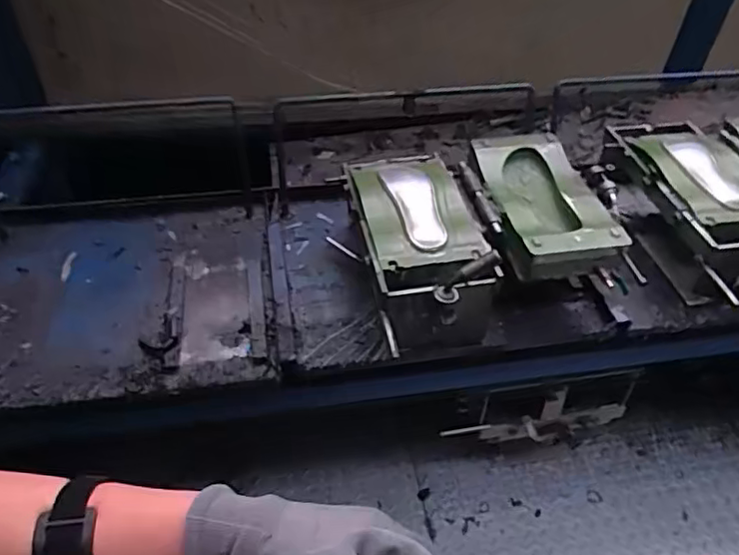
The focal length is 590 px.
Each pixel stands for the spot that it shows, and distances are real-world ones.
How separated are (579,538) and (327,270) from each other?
37.10 inches

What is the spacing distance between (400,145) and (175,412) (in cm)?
106.2

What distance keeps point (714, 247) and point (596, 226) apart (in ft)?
0.710

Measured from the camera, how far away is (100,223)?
124.3 cm

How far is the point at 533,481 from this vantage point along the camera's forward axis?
5.072ft

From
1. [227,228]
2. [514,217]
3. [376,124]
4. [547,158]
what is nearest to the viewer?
[514,217]

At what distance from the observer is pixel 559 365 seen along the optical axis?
3.808 ft

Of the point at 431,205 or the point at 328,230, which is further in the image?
the point at 328,230

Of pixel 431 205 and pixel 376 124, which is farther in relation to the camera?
pixel 376 124

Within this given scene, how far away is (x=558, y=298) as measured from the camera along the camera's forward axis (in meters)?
1.115

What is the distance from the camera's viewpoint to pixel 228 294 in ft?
3.666

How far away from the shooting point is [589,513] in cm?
150.2

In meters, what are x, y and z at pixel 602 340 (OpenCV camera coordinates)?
(0.430, 0.117, 1.084)

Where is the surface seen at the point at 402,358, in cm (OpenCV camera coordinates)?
(5.7, 13.9, 100.8)

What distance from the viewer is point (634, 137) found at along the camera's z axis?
1.272 meters

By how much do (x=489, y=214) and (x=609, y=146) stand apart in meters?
0.414

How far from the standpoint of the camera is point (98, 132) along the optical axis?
5.233 ft

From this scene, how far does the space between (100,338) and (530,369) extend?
2.624 ft

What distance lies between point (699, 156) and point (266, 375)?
3.193 feet

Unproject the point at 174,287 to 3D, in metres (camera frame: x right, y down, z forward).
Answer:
(-0.359, 0.019, 1.081)

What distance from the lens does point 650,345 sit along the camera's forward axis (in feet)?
3.707

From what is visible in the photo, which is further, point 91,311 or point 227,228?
point 227,228

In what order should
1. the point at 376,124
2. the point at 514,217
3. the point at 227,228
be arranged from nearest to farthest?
the point at 514,217 < the point at 227,228 < the point at 376,124
